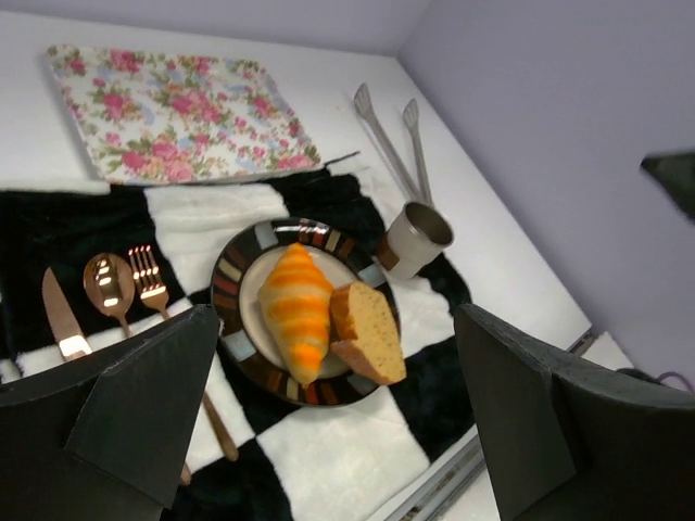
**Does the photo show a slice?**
Yes.

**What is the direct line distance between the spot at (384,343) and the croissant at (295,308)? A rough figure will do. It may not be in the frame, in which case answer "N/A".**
4 inches.

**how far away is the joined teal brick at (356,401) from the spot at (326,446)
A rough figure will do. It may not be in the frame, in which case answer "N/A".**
N/A

